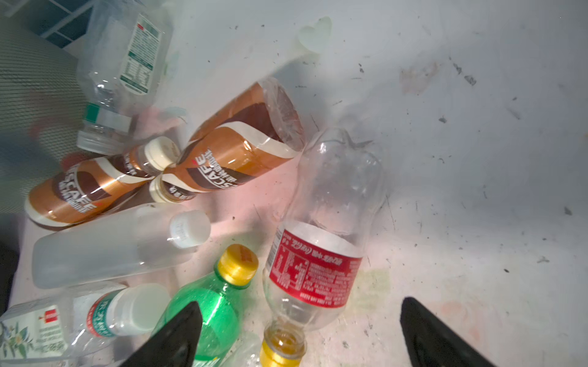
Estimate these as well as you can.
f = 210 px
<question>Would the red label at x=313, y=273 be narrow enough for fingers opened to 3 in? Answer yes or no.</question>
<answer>Yes.</answer>
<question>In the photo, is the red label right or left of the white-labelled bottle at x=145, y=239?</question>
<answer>Right.</answer>
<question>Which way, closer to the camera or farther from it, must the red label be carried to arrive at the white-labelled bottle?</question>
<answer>Farther.</answer>
